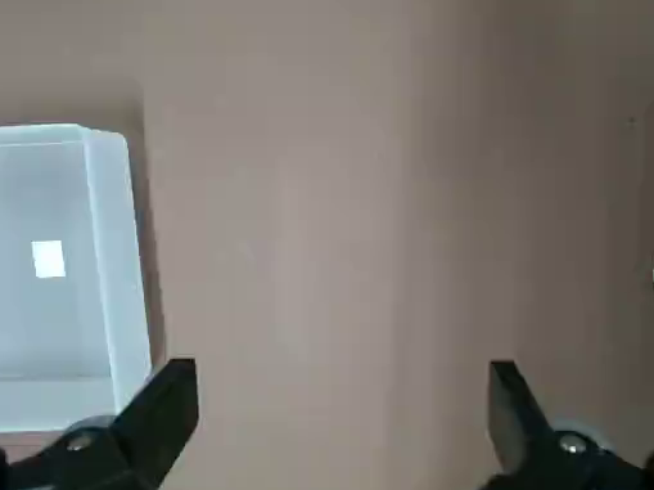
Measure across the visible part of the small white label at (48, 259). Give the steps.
Actual size ≈ 4.5 cm
Edge pixels: (47, 241), (50, 277)
Size in the image = √((50 - 47)² + (277 - 241)²) = 36 px
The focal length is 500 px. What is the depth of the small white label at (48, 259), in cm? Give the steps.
Depth = focal length × actual size / size in the image = 500 × 4.5 / 36 = 62.5 cm
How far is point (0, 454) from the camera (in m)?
0.099
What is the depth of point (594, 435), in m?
0.640
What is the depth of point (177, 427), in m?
0.129
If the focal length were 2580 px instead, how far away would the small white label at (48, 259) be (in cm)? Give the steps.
Depth = focal length × actual size / size in the image = 2580 × 4.5 / 36 = 322.5 cm
